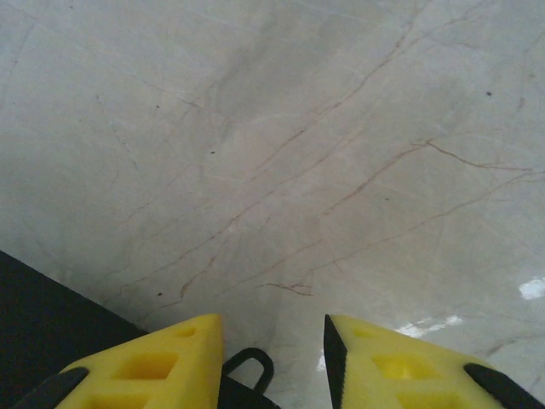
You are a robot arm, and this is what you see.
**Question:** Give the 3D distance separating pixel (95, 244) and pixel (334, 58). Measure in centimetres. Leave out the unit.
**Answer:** 13.1

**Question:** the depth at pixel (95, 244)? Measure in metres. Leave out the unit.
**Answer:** 0.156

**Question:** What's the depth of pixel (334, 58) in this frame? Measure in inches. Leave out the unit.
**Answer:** 4.0

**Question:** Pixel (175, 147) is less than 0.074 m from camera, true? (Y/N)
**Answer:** N.

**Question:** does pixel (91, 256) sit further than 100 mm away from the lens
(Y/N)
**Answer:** Y.

